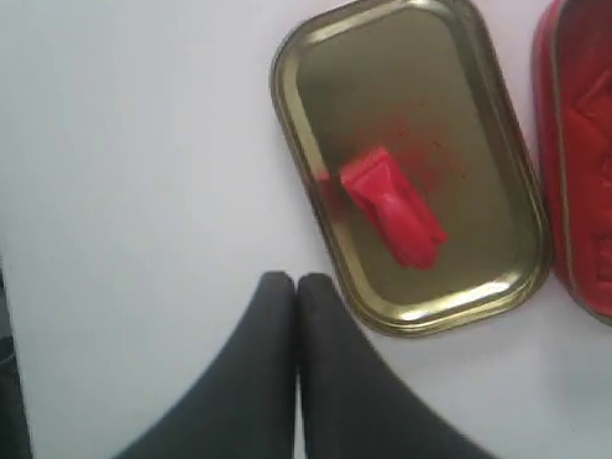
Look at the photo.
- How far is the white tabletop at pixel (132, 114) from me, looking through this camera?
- Close to 0.258 meters.
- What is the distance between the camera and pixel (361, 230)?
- The camera is 0.258 meters from pixel (361, 230).
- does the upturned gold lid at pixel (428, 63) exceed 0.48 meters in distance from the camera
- No
